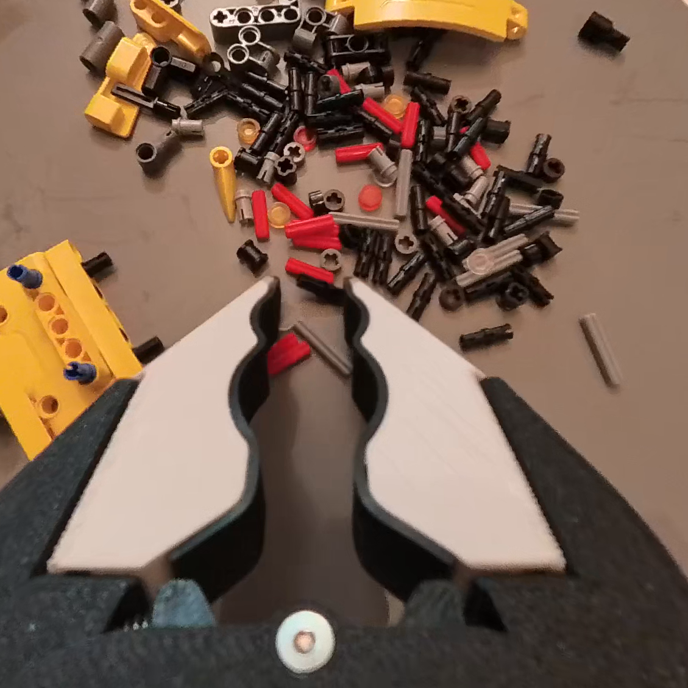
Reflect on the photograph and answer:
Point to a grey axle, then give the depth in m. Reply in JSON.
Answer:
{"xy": [323, 348], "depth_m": 0.152}

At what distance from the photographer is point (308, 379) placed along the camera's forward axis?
0.155 m

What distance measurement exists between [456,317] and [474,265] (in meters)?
0.018

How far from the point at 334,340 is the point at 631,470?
10.1 centimetres

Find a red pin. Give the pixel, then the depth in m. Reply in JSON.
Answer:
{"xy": [306, 269], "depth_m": 0.155}

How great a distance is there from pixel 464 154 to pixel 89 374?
0.134 m

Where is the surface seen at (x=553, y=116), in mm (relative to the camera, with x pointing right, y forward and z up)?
(73, 176, 81)

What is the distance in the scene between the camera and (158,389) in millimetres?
91

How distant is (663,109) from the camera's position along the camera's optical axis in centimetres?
18.0

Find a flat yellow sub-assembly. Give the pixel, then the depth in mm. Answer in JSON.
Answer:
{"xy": [37, 336], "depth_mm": 142}

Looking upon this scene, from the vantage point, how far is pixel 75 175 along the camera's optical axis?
0.519ft

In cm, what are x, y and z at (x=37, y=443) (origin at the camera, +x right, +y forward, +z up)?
(-8.9, 13.7, -2.8)

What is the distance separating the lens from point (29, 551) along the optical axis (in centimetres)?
6.3

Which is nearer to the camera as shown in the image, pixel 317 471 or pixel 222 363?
pixel 222 363

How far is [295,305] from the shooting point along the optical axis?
158 mm

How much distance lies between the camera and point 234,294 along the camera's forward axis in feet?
0.515

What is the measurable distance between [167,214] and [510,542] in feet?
0.461

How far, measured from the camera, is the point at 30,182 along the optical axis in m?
0.156
